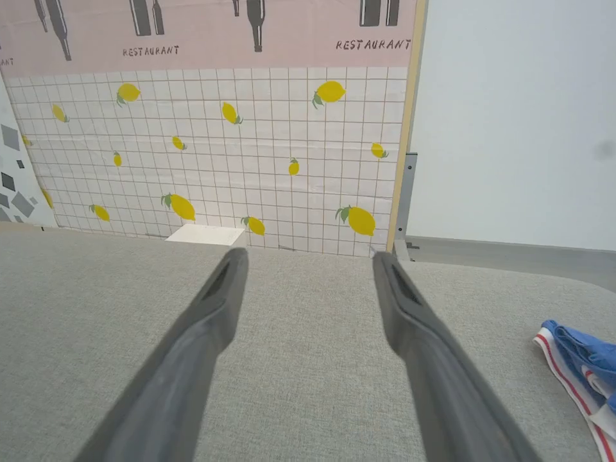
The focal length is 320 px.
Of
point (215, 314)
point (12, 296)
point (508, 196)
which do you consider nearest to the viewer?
point (215, 314)

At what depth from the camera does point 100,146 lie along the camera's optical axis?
1.00 m

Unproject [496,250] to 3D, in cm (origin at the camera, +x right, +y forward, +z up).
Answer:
(64.7, 109.6, -6.7)

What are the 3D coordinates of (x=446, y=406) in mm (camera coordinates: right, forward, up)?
(27, 62, -34)

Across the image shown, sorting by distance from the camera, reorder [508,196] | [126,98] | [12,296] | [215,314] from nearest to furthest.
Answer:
[215,314], [12,296], [126,98], [508,196]

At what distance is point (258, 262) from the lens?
446 mm

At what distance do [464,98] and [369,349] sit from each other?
0.88 meters

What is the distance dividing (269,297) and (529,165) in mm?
963

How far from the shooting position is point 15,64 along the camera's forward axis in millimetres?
929

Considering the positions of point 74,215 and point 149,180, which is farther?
point 74,215

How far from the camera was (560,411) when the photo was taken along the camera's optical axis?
246 mm

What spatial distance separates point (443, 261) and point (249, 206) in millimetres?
711

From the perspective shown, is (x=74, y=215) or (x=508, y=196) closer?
(x=508, y=196)

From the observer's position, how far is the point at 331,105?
2.704 ft

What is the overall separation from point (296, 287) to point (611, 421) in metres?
0.29

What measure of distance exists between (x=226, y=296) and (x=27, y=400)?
287 mm

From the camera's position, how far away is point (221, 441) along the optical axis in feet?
0.73

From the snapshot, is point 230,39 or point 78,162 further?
point 78,162

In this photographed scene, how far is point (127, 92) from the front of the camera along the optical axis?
2.971ft

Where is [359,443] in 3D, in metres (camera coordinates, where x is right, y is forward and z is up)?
(0.037, 0.224, -0.151)

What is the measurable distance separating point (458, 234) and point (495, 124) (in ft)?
1.19

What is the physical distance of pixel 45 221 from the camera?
121.3cm

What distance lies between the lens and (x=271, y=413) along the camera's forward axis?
243 millimetres
